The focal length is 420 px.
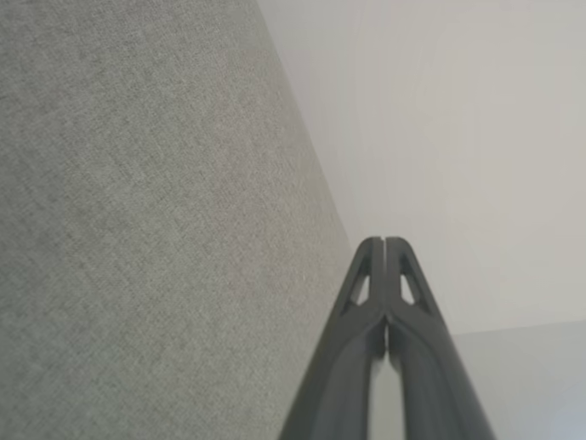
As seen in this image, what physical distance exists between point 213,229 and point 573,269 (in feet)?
1.95

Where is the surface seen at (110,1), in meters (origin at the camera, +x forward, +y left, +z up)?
(0.209, 0.085, 0.103)

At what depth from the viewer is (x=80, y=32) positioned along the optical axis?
0.632ft

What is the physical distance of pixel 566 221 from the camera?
551 mm

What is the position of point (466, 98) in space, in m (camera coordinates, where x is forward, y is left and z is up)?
(0.506, -0.223, 0.158)

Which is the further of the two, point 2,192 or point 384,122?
point 384,122

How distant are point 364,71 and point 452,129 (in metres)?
0.14

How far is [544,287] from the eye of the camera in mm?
640

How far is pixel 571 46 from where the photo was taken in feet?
1.37

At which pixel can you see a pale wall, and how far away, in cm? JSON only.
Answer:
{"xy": [570, 100], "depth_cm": 45.4}

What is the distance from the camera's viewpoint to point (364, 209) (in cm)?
67.8

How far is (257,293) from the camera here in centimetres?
27.9

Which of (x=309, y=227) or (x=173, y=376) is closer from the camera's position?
(x=173, y=376)

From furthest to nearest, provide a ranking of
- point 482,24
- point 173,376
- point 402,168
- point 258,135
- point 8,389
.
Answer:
point 402,168, point 482,24, point 258,135, point 173,376, point 8,389

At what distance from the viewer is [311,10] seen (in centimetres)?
51.6

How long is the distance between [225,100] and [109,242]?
0.13 meters

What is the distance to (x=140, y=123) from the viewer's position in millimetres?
215

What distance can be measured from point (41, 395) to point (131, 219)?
72mm
